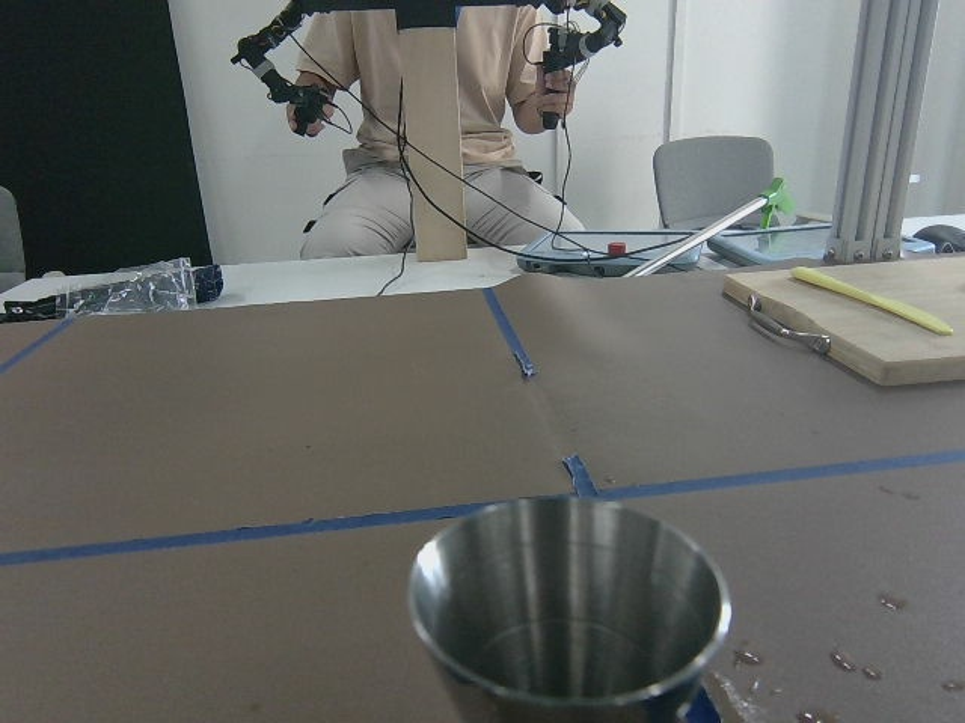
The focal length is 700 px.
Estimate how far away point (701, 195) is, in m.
2.198
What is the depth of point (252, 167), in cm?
237.4
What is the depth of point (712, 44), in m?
2.485
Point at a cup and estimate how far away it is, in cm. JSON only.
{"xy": [561, 609], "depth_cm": 12.4}
